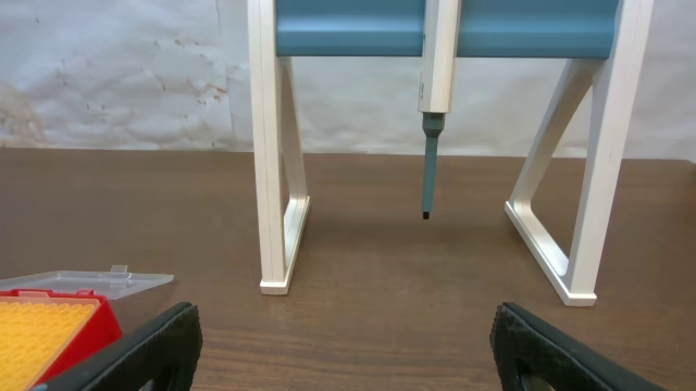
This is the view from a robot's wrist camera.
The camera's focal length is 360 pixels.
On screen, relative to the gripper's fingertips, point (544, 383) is lower.
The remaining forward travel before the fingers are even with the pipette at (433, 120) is 0.202 m.
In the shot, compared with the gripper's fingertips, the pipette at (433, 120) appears higher.
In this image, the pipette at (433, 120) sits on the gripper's right.
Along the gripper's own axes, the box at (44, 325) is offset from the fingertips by 0.207 m left, 0.116 m down and 0.093 m forward.
